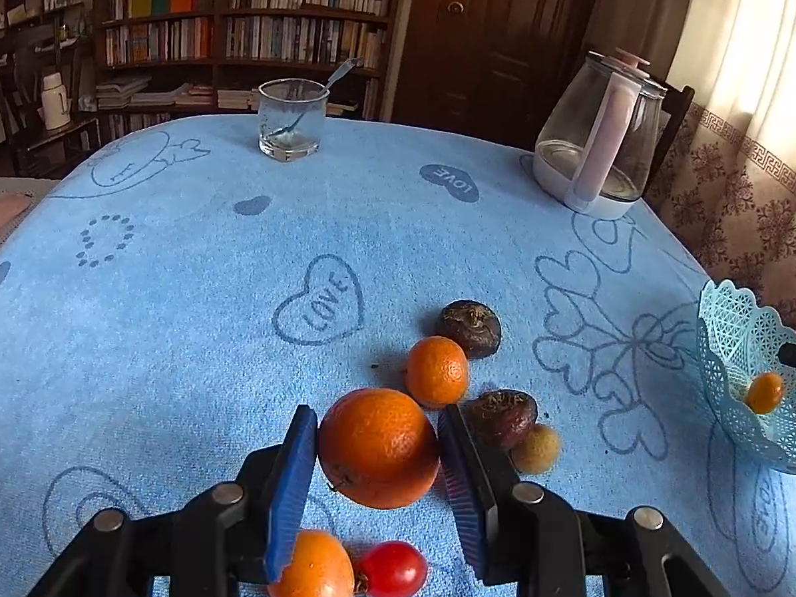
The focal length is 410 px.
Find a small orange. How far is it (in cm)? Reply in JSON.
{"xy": [438, 371], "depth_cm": 20.7}
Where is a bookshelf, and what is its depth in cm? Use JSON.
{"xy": [272, 22], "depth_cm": 149.9}
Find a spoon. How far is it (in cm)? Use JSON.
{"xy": [342, 71], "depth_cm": 34.8}
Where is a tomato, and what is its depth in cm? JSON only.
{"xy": [390, 572], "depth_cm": 14.1}
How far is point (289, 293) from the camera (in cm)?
27.0
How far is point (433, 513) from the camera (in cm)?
18.2
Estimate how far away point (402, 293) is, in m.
0.289
